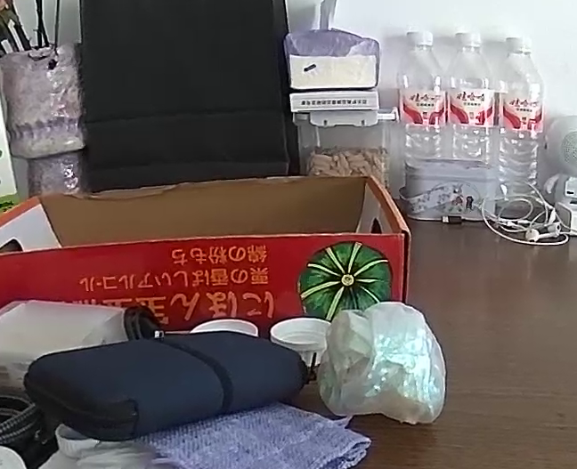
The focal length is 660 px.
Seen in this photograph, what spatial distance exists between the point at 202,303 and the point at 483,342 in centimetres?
18.4

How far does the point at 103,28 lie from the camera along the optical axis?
2.607 feet

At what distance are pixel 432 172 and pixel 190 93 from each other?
0.971 feet

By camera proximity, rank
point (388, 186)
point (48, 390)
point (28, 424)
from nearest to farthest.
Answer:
point (48, 390)
point (28, 424)
point (388, 186)

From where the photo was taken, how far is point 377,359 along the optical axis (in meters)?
0.297

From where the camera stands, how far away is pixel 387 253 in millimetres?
407

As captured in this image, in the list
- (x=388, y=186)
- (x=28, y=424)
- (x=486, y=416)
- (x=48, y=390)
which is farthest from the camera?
(x=388, y=186)

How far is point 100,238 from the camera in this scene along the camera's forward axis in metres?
0.640

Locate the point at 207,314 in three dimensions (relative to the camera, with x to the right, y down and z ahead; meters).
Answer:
(-0.052, 0.051, 0.422)

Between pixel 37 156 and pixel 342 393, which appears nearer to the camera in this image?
pixel 342 393

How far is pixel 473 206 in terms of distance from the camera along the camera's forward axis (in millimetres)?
751

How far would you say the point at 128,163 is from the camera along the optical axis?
828 mm

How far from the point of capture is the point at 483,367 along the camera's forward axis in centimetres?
38.2

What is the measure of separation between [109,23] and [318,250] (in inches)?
20.96

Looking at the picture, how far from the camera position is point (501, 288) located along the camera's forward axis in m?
0.526

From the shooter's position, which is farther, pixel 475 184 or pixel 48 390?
pixel 475 184

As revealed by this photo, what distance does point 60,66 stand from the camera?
806 millimetres

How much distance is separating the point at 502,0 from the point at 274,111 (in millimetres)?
345

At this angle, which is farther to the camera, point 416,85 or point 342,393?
point 416,85

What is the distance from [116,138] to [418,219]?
1.252ft

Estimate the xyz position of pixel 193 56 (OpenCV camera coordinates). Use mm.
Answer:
(-107, -221, 784)

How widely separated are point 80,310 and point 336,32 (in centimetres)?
48.3

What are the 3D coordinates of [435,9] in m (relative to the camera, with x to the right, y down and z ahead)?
(0.194, -0.305, 0.827)
